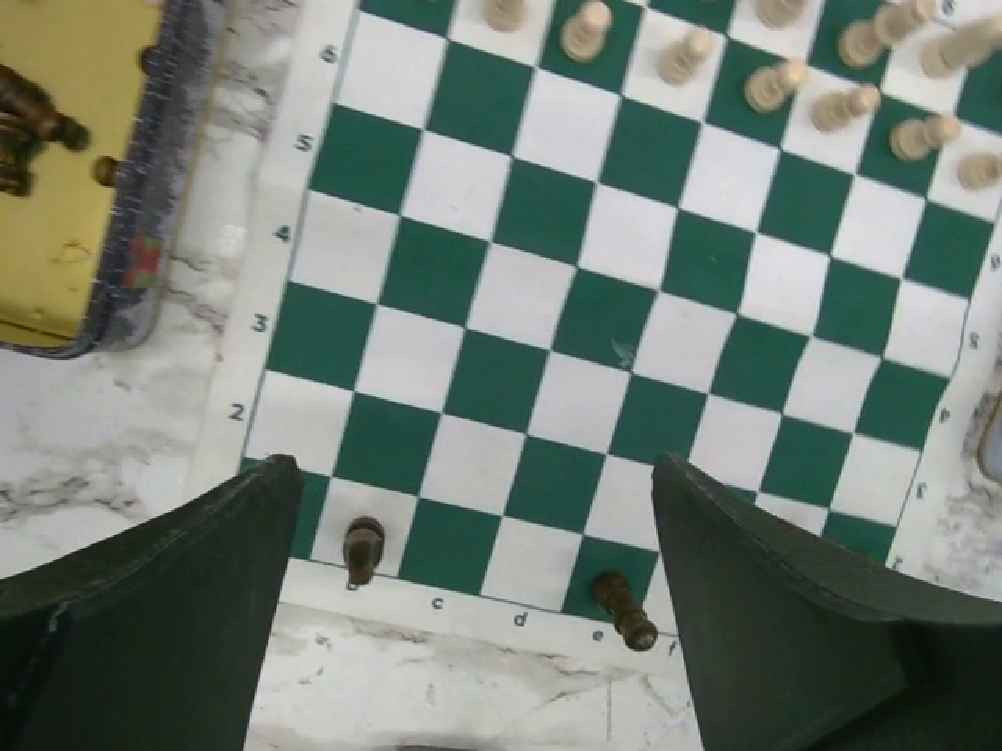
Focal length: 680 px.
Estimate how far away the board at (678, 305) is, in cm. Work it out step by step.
True size ~ 33.3 cm
Endpoints: (252, 217), (988, 369)
Apparent size = sqrt((988 - 252)**2 + (369 - 217)**2) = 752 px
Distance = focal length * true size / apparent size = 680 * 33.3 / 752 = 30.1 cm
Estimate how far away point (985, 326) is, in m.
0.312
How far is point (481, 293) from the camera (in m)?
0.280
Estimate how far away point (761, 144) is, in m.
0.289
